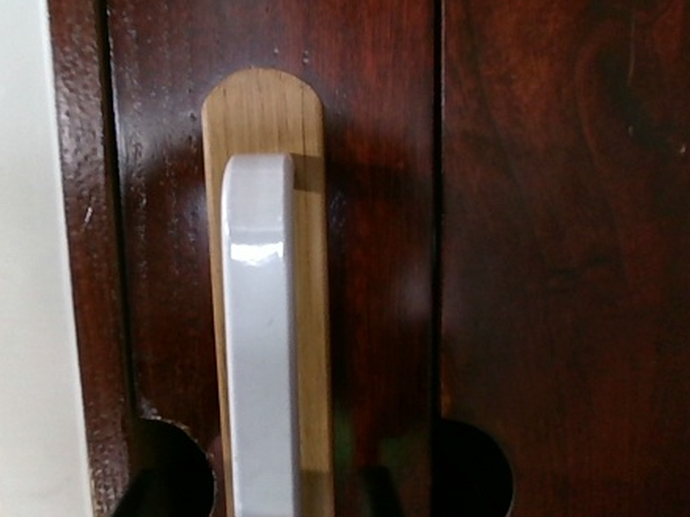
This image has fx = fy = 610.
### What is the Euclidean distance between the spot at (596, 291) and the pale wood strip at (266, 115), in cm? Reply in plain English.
Measured point to point, the spot at (596, 291) and the pale wood strip at (266, 115) are 9.0 cm apart.

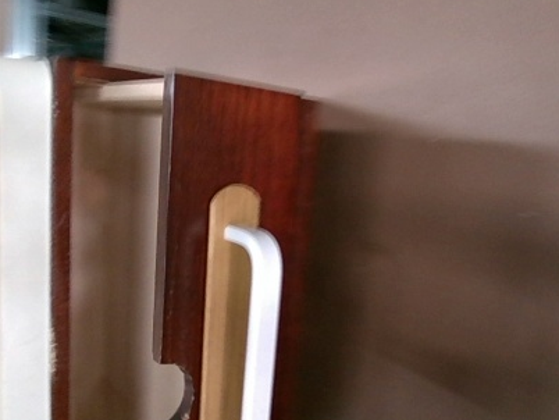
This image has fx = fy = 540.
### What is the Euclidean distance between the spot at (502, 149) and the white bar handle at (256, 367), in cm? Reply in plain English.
Measured point to point, the spot at (502, 149) and the white bar handle at (256, 367) are 18.2 cm apart.

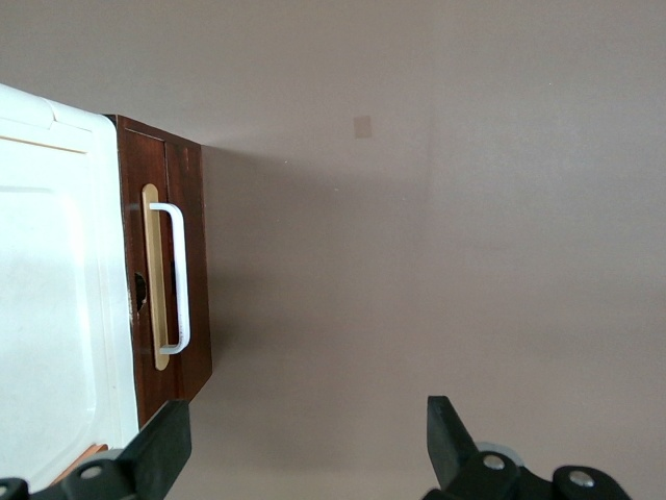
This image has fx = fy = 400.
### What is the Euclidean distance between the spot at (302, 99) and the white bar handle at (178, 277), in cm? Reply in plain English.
Measured point to point, the spot at (302, 99) and the white bar handle at (178, 277) are 28.4 cm apart.

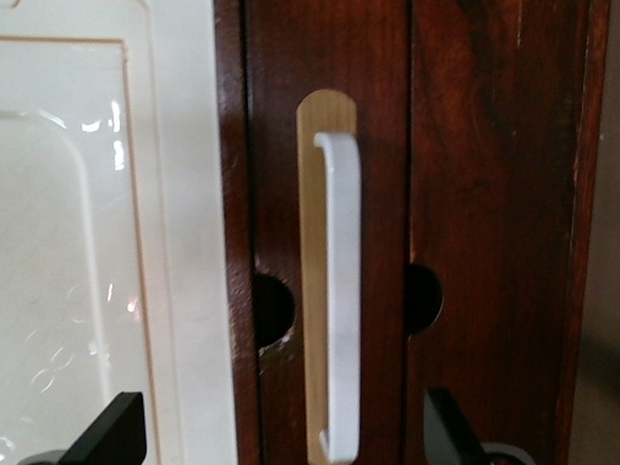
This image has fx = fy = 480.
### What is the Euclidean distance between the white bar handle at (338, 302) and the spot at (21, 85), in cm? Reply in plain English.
Measured point to point, the white bar handle at (338, 302) and the spot at (21, 85) are 16.5 cm apart.

